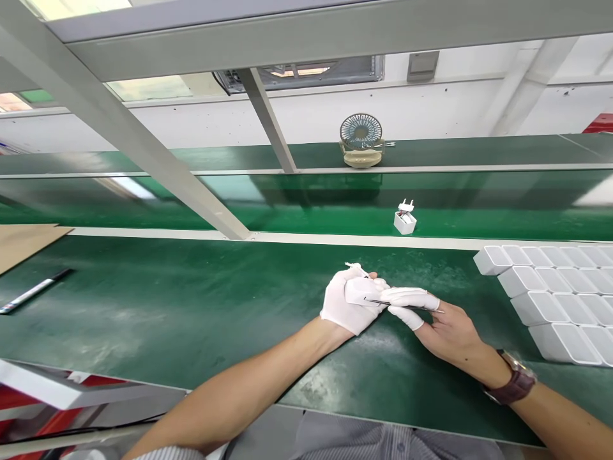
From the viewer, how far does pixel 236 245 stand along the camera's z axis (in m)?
0.576

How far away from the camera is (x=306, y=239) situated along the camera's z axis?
0.530 meters

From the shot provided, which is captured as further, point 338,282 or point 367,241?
point 367,241

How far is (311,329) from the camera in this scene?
0.294 metres

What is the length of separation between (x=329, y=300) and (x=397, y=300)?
111 mm

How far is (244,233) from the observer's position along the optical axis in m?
0.576

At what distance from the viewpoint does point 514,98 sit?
1.228 meters

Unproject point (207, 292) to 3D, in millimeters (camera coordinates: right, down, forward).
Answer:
(-201, 174, 474)

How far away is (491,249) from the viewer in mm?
323

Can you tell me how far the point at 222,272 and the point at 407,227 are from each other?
0.457 m

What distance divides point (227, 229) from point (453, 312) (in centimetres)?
49.2

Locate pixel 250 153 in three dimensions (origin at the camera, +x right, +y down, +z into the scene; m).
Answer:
(-0.294, -0.557, 1.199)

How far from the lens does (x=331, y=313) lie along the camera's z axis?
29.8 centimetres

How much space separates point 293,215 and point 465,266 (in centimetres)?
48.6

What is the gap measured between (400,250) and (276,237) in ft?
1.060

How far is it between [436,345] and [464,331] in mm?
39

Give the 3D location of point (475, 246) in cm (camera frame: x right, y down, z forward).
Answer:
(39.6, 5.1, 40.1)

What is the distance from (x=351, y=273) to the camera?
0.330 metres

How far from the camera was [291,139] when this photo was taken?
7.914ft
